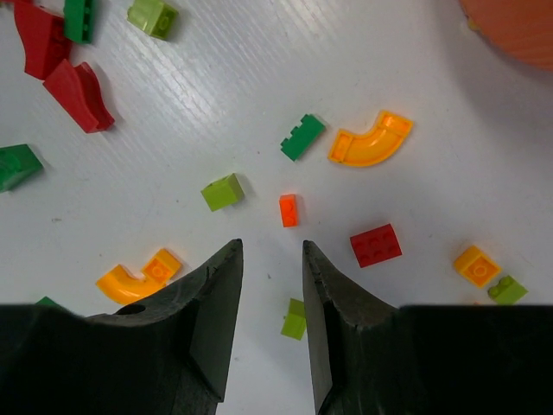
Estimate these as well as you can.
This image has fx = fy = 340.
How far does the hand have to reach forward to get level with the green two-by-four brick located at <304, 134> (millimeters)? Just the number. 57
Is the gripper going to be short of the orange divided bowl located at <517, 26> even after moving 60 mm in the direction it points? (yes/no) No.
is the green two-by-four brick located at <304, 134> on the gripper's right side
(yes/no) Yes.
